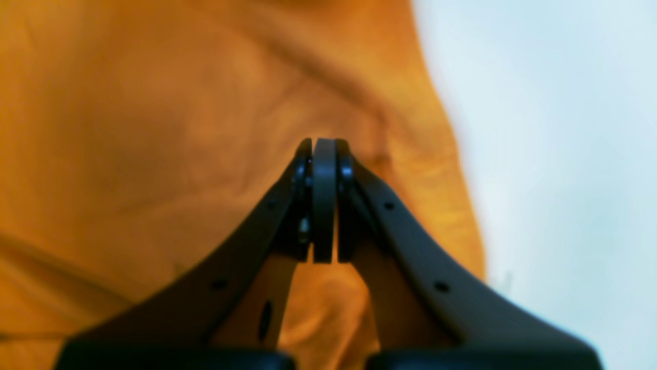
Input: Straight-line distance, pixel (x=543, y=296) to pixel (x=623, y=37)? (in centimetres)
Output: They're about 13.2 centimetres apart.
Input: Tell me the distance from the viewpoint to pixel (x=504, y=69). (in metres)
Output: It's roughly 0.133 metres from the lens.
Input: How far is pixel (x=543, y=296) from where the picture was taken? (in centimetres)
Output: Roughly 14.9 centimetres from the viewpoint.
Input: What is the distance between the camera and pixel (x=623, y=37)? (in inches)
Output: Maybe 5.0 inches.
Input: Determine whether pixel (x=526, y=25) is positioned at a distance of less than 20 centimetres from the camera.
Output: Yes.
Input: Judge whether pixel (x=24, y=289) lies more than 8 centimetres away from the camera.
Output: Yes.
